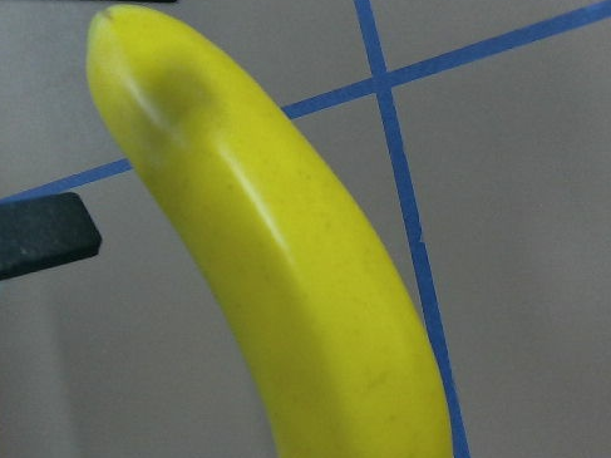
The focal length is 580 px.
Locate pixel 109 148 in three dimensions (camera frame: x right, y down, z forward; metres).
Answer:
(-0.155, -0.064, 0.459)

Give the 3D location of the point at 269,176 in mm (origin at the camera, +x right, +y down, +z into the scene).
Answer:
(-8, -11, 123)

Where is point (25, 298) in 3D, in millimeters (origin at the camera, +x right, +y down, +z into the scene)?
(-235, 58, 490)

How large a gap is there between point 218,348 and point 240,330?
299 millimetres

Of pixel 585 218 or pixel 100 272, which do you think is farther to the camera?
pixel 100 272

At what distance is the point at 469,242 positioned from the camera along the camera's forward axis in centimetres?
35.3

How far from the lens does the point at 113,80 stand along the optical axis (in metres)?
0.139

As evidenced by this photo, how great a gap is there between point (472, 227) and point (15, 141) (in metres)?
0.386

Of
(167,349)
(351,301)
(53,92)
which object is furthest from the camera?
(53,92)

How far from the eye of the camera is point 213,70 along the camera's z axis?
0.441ft

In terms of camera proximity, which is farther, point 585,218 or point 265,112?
point 585,218

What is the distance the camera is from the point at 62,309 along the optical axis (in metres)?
0.475

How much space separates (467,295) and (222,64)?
259 mm

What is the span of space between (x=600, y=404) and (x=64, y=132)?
1.420ft

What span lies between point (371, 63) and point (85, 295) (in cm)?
28.6

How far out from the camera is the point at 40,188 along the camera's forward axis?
1.593 ft

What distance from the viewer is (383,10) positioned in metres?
0.376

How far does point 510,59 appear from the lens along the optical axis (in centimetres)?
34.6

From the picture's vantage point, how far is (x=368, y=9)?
38.0 centimetres

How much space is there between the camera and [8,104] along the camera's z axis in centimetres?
50.2

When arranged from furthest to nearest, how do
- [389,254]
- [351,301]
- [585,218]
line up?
[389,254] > [585,218] > [351,301]

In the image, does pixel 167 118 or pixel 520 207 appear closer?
pixel 167 118

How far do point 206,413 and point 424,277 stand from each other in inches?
7.43
